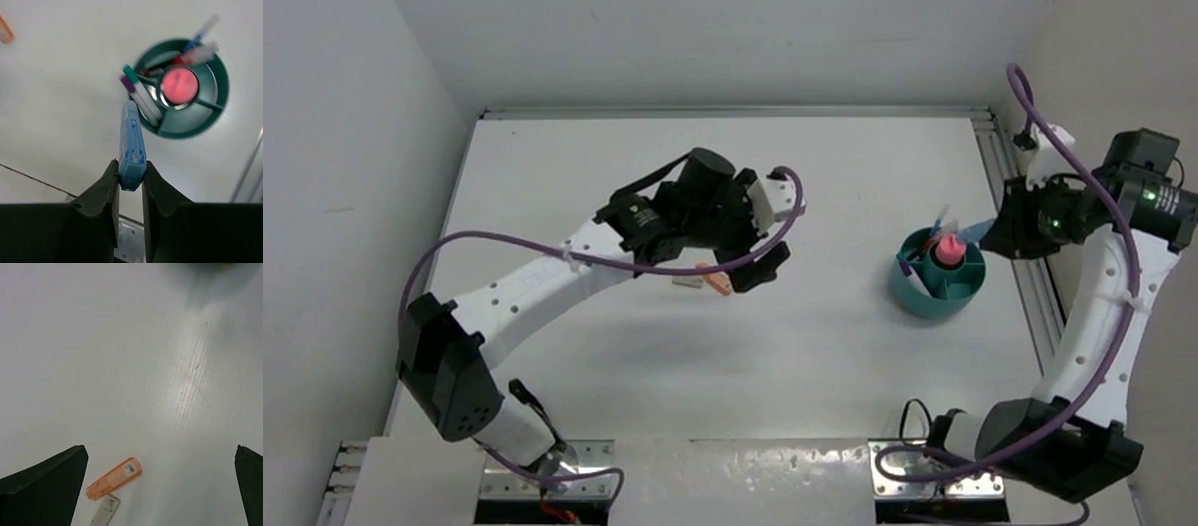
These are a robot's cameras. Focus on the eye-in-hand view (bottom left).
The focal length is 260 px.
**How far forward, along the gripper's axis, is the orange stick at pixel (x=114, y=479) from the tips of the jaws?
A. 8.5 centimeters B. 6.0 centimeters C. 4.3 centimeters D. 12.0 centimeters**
A

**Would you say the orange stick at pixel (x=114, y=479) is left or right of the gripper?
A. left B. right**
A

